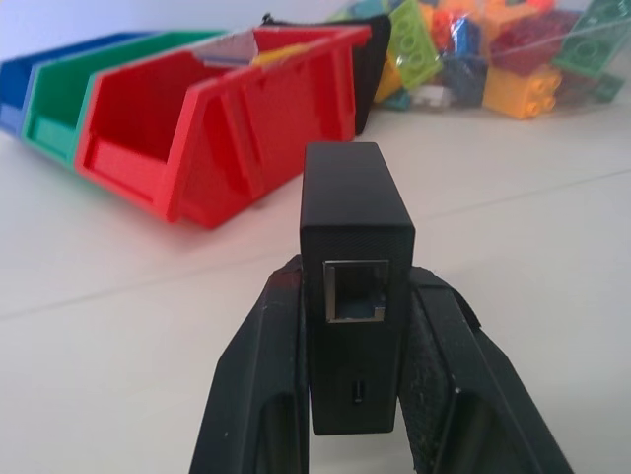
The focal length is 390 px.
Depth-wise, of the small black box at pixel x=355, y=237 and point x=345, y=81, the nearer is the small black box at pixel x=355, y=237.
